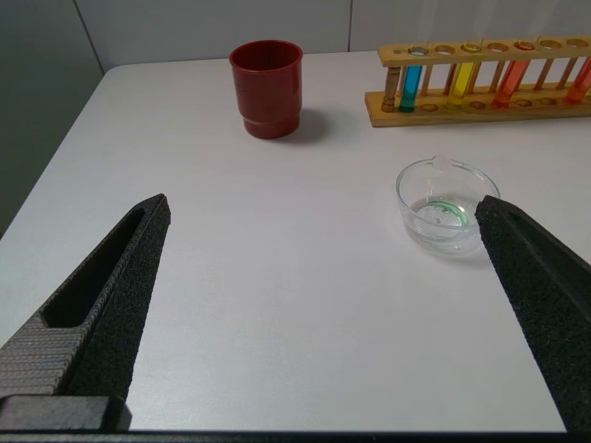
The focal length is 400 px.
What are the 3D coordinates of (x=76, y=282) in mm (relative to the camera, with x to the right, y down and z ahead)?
(-47, 13, 85)

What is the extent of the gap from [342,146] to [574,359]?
1.316 ft

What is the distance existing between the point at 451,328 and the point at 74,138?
486 millimetres

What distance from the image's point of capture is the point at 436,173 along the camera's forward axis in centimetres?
39.4

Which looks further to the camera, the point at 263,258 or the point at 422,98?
the point at 422,98

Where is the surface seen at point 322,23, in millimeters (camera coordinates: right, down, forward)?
(42, -307, 611)

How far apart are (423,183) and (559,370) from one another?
0.327 metres

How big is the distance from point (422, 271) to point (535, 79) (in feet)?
1.248

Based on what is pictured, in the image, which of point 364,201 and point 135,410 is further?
point 364,201

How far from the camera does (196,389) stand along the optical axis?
0.928 feet

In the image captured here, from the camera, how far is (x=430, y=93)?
0.517 meters

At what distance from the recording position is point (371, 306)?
32.2 centimetres

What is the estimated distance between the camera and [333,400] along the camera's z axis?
274mm

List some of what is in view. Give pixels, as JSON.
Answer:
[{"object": "beaker", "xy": [445, 205]}]

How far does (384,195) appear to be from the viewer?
406 mm

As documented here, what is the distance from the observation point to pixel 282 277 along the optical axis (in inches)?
13.60

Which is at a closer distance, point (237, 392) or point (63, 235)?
point (237, 392)

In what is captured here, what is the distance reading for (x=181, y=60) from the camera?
63.9 centimetres
